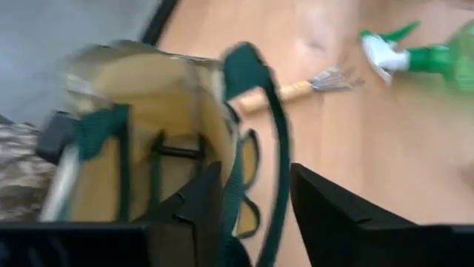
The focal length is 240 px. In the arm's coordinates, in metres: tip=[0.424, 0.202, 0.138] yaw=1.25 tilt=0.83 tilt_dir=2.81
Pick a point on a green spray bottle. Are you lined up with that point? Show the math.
Green spray bottle: pixel (446, 59)
Spot straight below the gripper: (244, 218)
Offset right in the image ≈ 0.244 m
Offset up in the image ≈ 0.176 m
Image right, in the arm's axes = (cos(yaw), sin(yaw)) = (cos(1.25), sin(1.25)) = (0.315, 0.949)
Image up, in the arm's axes = (-sin(yaw), cos(yaw)) = (-0.949, 0.315)
Move = offset right · image right + offset up · image up = 0.244 · (0.315, 0.949) + 0.176 · (-0.949, 0.315) = (-0.090, 0.287) m
New position = tip + move = (0.424, 0.202) + (-0.090, 0.287) = (0.334, 0.489) m
Distance to move = √((-0.090)² + 0.287²) = 0.301 m
Lined up (within 0.02 m)? 0.301 ≥ 0.02, so no
